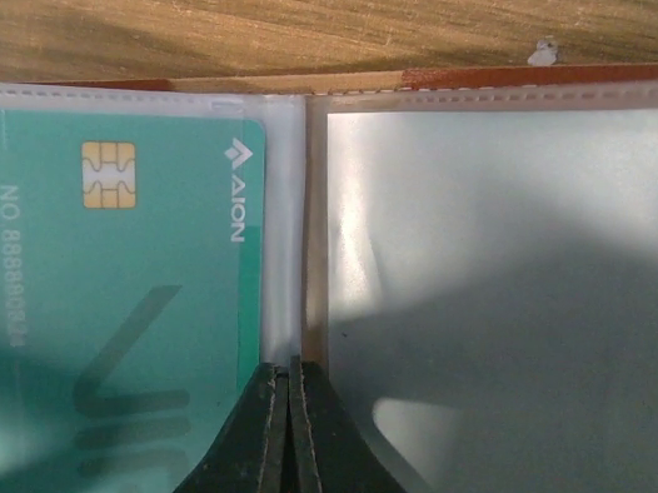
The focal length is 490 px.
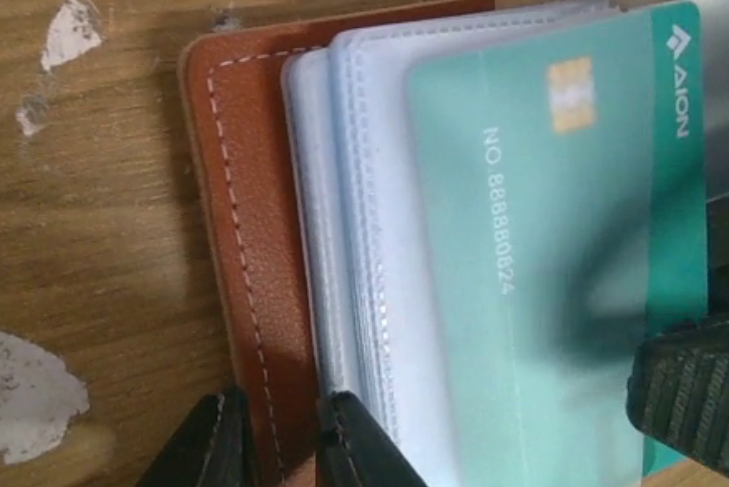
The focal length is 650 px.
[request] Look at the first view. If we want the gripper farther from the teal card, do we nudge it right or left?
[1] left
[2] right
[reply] [2]
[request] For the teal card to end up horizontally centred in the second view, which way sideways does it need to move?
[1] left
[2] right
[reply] [1]
